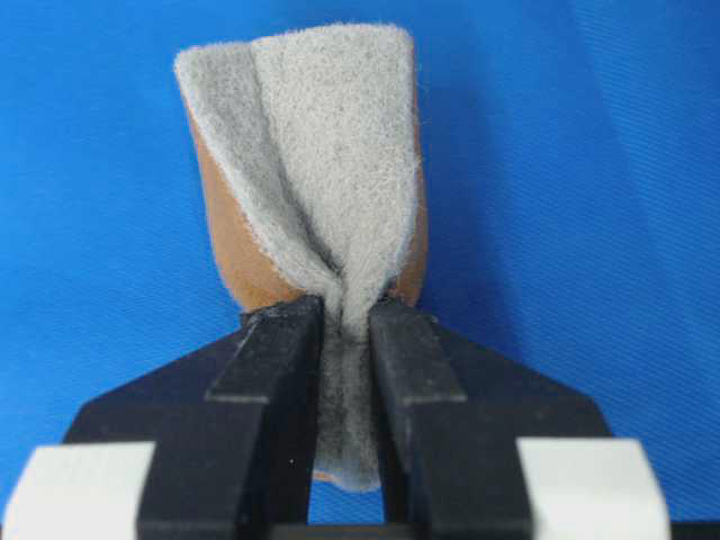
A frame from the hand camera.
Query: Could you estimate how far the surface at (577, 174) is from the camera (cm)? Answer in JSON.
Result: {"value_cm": 19.8}
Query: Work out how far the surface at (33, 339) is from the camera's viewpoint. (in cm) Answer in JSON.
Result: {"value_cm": 18.7}
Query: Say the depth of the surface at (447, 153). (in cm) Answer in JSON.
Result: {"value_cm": 20.0}
